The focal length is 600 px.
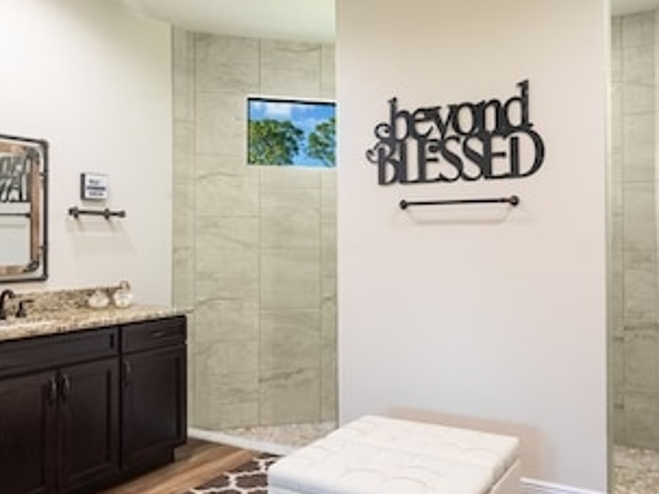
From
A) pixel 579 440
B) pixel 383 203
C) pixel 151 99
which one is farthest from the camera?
pixel 151 99

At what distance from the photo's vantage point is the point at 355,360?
3.47 m

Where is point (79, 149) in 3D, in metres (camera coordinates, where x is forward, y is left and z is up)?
(3.77, 1.50, 0.59)

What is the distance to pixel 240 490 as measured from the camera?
320 centimetres

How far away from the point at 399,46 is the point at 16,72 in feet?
6.93

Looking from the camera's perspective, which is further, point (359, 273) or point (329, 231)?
point (329, 231)

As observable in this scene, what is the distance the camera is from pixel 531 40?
2.93 metres

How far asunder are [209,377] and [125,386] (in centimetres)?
111

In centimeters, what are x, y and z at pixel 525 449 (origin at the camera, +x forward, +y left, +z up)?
(295, -100, -102)

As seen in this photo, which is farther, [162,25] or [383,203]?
[162,25]

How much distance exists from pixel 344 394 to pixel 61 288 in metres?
1.79

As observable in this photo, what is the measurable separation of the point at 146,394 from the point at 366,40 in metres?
2.36

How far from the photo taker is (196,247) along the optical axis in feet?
14.6

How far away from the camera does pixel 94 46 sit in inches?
152

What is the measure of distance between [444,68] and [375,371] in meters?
1.72

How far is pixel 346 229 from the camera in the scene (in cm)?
351

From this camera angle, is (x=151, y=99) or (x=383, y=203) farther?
(x=151, y=99)

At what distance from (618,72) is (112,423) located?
148 inches

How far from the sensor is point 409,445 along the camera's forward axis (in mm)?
2553

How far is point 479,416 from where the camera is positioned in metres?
3.08

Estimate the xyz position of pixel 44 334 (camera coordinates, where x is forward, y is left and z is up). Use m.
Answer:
(2.95, 1.34, -0.41)

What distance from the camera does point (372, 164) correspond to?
3401mm

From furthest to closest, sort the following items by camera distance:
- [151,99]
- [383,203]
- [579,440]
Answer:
1. [151,99]
2. [383,203]
3. [579,440]
